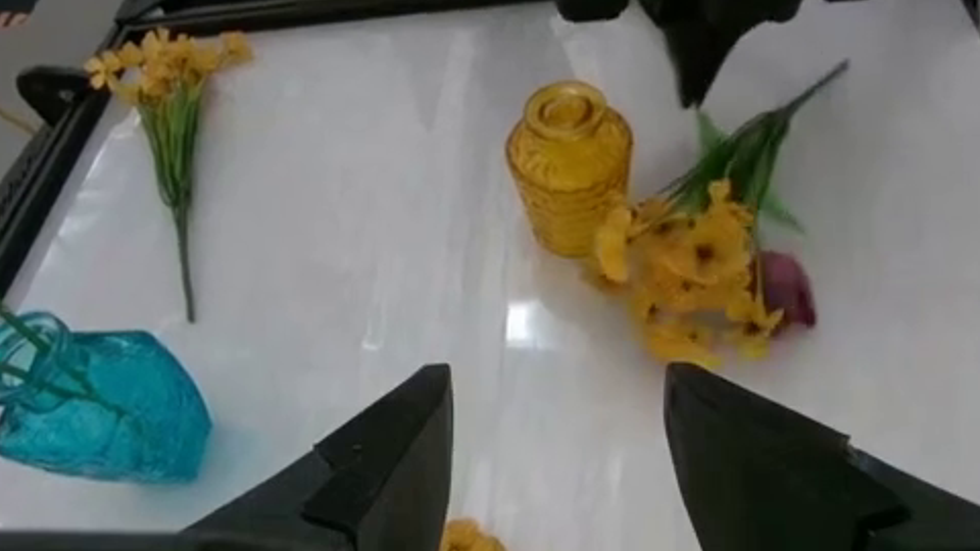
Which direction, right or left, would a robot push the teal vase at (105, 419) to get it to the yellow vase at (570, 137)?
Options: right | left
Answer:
right
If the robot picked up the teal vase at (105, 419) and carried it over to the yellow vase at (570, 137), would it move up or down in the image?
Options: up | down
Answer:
up
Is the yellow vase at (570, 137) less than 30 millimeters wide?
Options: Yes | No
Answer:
No
